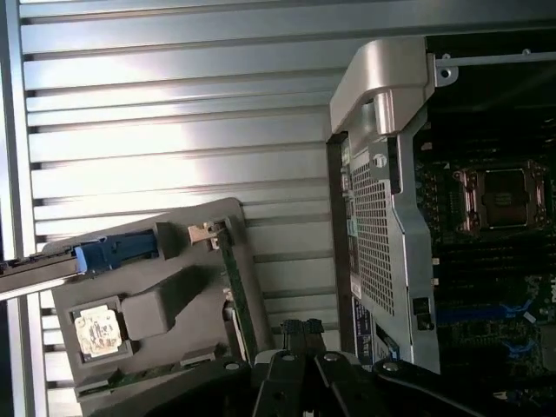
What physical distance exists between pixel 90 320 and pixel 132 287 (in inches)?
1.97

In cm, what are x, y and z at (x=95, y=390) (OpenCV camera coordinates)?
(-18.2, 17.8, 33.9)

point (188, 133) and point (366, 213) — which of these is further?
point (188, 133)

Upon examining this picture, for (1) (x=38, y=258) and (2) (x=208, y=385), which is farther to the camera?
(1) (x=38, y=258)

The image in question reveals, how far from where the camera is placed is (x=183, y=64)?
371 millimetres

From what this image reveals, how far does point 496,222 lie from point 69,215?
45.7 centimetres

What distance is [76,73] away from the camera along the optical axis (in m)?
0.370

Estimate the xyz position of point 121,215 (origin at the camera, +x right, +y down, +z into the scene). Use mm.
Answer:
(-169, 2, 370)

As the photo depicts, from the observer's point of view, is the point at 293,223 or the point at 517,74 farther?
the point at 293,223

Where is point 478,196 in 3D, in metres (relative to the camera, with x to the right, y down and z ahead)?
(0.209, -0.017, 0.352)

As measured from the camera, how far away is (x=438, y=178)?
35.3cm

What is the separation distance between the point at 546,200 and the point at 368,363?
25.4cm

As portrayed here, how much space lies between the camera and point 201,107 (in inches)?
14.65

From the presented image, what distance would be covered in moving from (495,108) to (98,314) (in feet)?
1.514

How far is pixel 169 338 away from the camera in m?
0.361

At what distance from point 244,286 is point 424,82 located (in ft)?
0.829

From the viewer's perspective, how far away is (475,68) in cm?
21.4

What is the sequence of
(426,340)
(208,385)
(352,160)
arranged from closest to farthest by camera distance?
(208,385)
(426,340)
(352,160)

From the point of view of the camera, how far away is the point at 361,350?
13.95 inches

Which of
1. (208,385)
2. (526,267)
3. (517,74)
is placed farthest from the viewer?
(526,267)

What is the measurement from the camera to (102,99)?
1.217ft

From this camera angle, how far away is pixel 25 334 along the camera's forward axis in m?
0.369

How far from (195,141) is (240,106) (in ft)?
0.201
